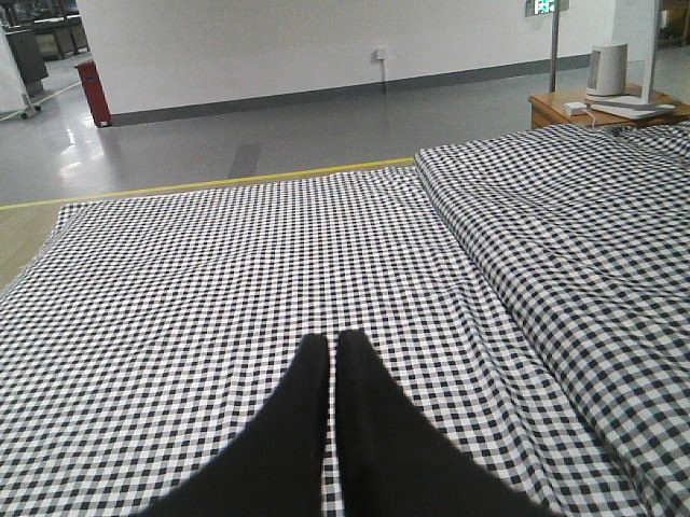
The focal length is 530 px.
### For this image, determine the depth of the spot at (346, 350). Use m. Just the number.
0.105

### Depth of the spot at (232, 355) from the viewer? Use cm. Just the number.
84.3

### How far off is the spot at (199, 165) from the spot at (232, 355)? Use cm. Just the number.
280.6

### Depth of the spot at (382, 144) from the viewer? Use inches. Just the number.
133.1

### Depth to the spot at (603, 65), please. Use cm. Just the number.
184.0

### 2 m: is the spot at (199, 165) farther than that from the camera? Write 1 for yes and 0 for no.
1

